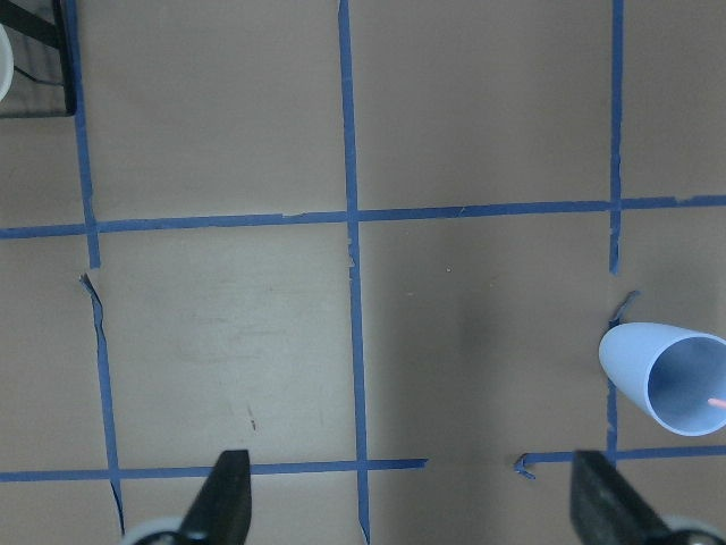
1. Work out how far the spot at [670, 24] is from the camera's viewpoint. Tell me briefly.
The range from the camera to the spot at [670, 24] is 462mm.
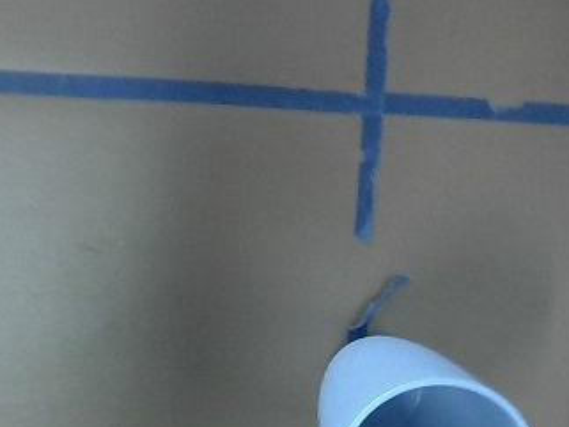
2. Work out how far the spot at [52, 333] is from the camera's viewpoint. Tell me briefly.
The range from the camera to the spot at [52, 333] is 387mm.
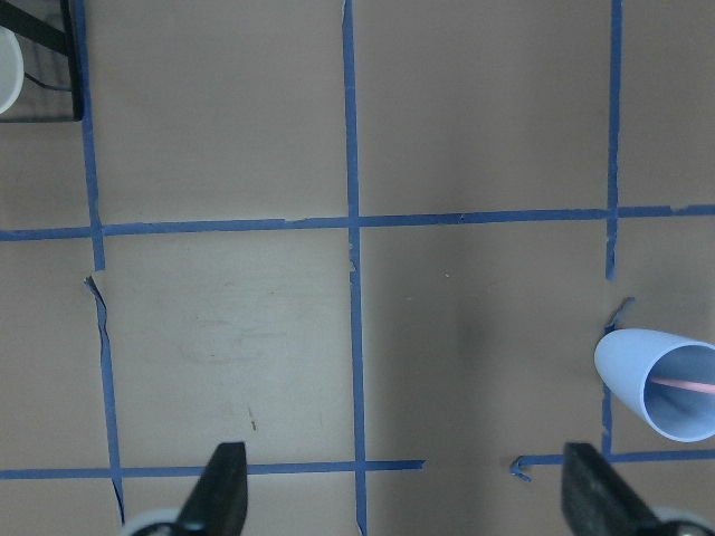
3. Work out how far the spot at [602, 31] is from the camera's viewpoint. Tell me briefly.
The range from the camera to the spot at [602, 31] is 463mm.
